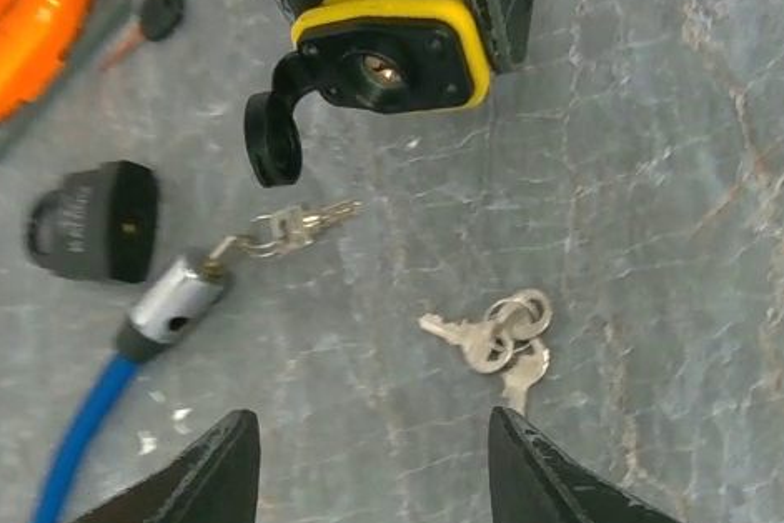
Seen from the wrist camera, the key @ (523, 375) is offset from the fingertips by 5.3 centimeters right.
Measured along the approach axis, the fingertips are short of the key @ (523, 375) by 7.0 centimeters.
